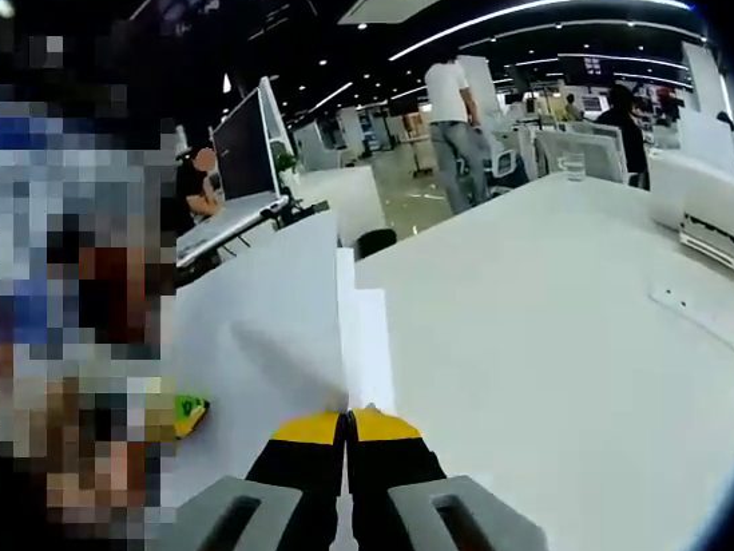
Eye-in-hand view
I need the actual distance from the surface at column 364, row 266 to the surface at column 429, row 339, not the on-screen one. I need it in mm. 232 mm
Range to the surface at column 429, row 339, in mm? 301 mm
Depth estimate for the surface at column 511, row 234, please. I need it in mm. 468 mm
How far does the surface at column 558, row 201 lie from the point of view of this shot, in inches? 21.9 in
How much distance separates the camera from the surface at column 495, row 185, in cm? 252.8 cm
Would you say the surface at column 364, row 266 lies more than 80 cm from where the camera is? no
